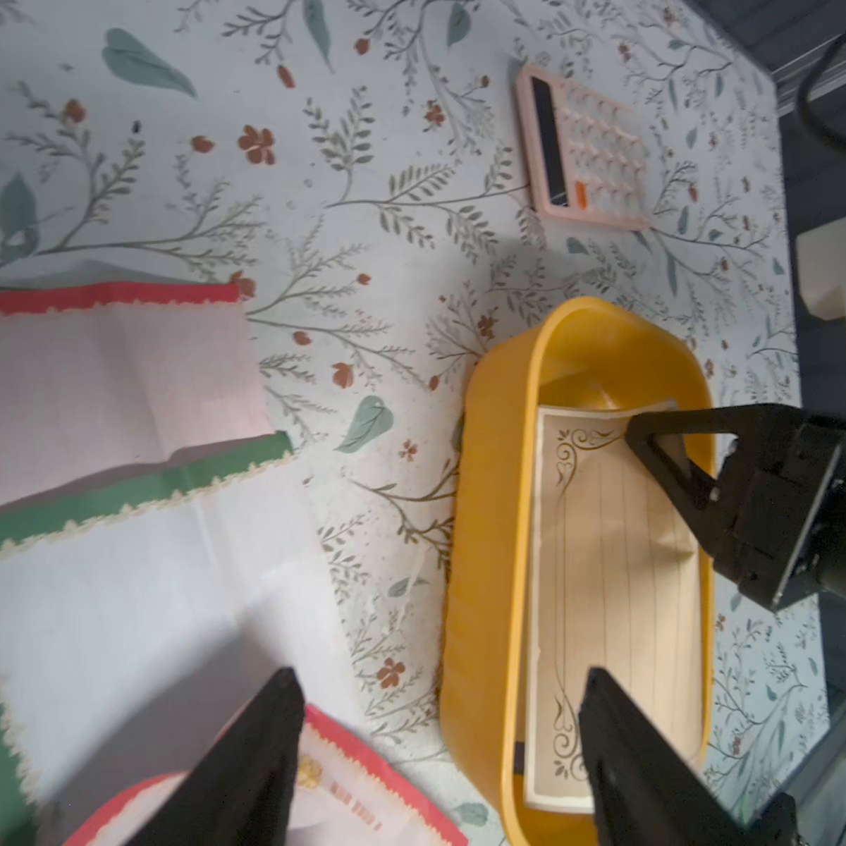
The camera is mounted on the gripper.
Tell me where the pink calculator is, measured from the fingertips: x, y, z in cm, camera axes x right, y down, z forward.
(9.5, -22.9, 21.8)
